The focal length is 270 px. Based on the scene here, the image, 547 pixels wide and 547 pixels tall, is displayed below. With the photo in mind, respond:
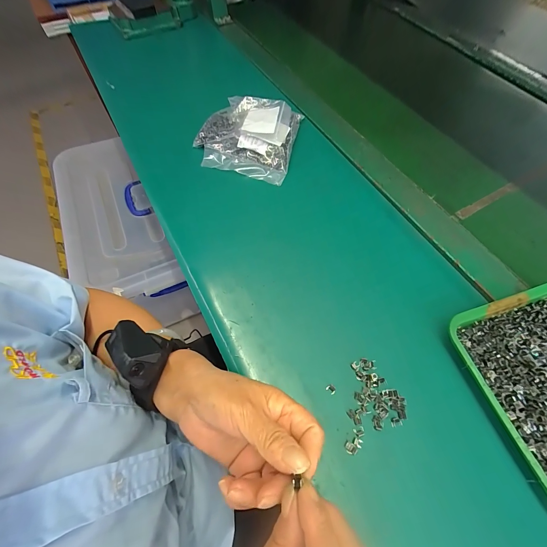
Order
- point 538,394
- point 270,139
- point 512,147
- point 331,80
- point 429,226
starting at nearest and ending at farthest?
point 538,394 → point 429,226 → point 270,139 → point 512,147 → point 331,80

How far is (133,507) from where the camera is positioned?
203mm

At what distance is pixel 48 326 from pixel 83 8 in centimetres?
86.5

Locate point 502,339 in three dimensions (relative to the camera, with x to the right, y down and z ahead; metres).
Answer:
(0.236, 0.068, 0.283)

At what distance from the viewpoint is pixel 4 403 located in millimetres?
168

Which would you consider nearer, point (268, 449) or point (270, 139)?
point (268, 449)

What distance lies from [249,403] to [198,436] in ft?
0.189

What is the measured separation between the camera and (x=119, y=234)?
877 millimetres

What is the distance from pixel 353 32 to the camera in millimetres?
915

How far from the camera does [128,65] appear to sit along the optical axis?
729mm

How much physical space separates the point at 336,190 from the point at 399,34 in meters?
0.894

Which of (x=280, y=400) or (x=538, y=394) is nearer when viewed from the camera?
(x=280, y=400)

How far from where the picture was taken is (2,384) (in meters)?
0.176

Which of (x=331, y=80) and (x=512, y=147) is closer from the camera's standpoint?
(x=512, y=147)

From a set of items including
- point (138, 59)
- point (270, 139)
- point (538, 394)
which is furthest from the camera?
point (138, 59)

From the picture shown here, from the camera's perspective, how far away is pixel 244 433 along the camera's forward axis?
0.648 ft

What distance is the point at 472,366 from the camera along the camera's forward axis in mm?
270

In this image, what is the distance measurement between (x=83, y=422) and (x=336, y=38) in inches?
47.27

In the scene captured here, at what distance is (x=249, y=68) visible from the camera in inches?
28.46

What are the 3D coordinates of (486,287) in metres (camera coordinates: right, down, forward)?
(0.258, 0.016, 0.332)

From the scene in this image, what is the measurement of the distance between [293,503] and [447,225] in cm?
36.5

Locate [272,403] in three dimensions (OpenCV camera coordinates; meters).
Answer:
(-0.001, 0.106, 0.223)

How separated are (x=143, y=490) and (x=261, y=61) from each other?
93.1 centimetres
